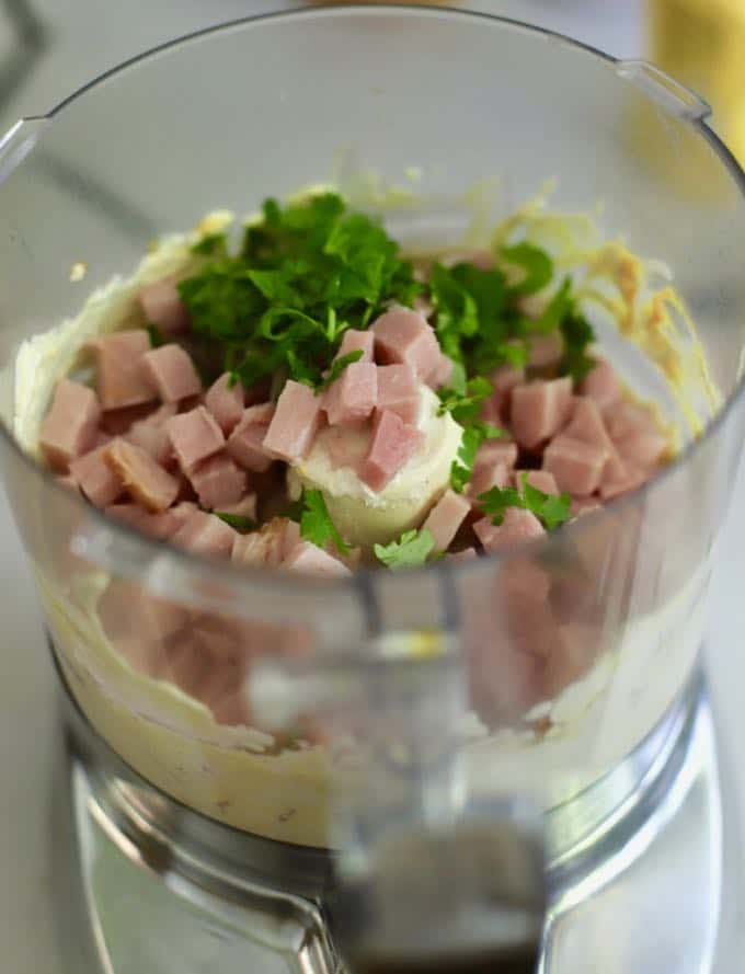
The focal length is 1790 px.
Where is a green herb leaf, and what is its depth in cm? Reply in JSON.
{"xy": [527, 502], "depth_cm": 39.0}
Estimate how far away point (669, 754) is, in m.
0.41
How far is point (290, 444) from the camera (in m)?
0.38
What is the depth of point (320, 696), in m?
0.33
